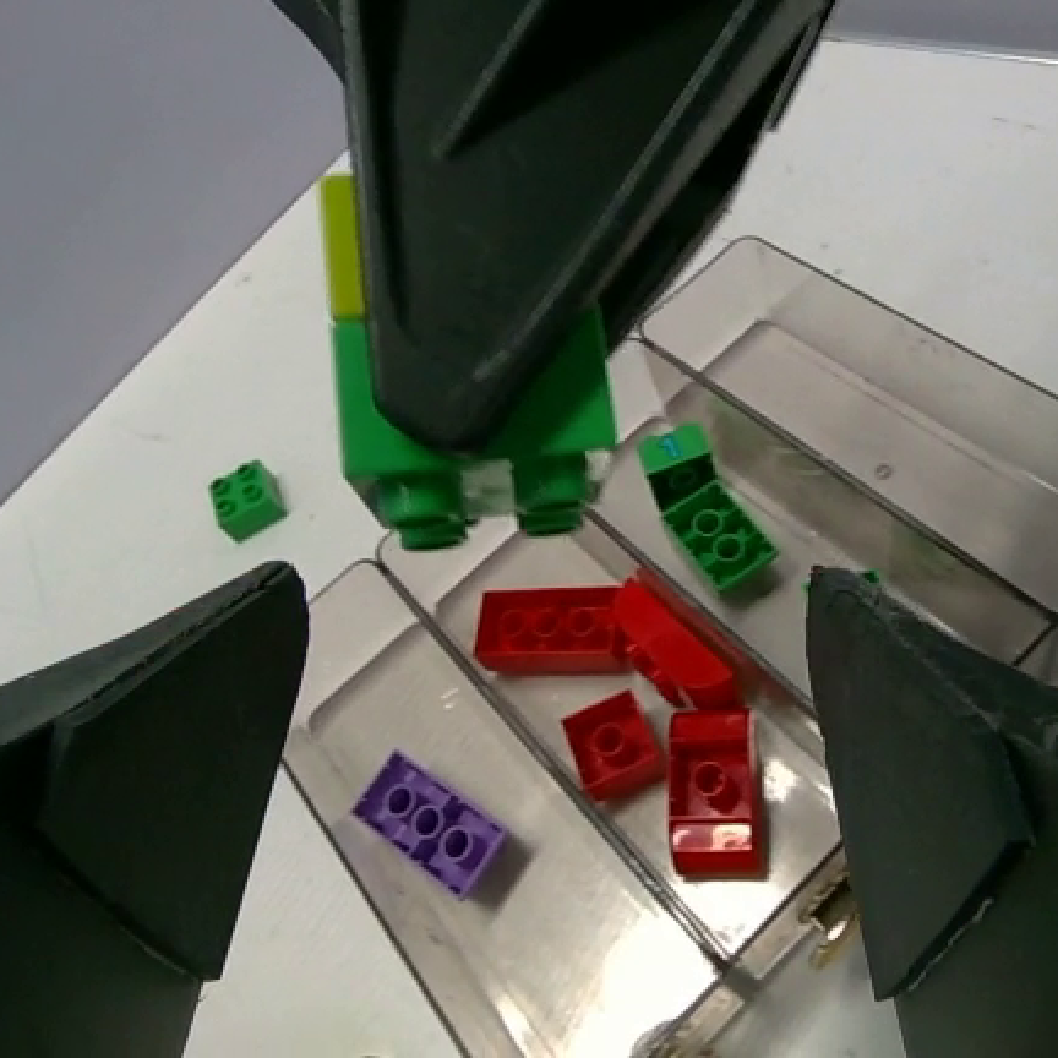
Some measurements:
First claim: the green brick at pixel x=248, y=505 is not nearer the camera than the yellow-green brick at pixel x=341, y=231. Second claim: the yellow-green brick at pixel x=341, y=231 is not nearer the camera than the green brick at pixel x=248, y=505. Which is mistaken, the second claim or the first claim? Return JSON.
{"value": "the second claim"}
Imagine wiping the image blank with a sideways stroke beginning at the left border. Does the green brick at pixel x=248, y=505 vanish ahead of the centre point? Return JSON.
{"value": "yes"}
Suppose the green brick at pixel x=248, y=505 was accidentally set down in the purple lego at pixel x=434, y=826's spot. To return it, should it go right or left in this view? Return JSON.
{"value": "left"}
A horizontal line sweeps down the photo from the top edge. Which of the yellow-green brick at pixel x=341, y=231 or the green brick at pixel x=248, y=505 does it touch first? Return JSON.
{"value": "the yellow-green brick"}
If the camera's near clipping plane were pushed steadily outward, which of the yellow-green brick at pixel x=341, y=231 or the purple lego at pixel x=434, y=826 would get clipped first? Return JSON.
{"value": "the yellow-green brick"}
Moving sideways, through which edge could the yellow-green brick at pixel x=341, y=231 leave the frame after the shorter trip: left or right? Return JSON.
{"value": "left"}
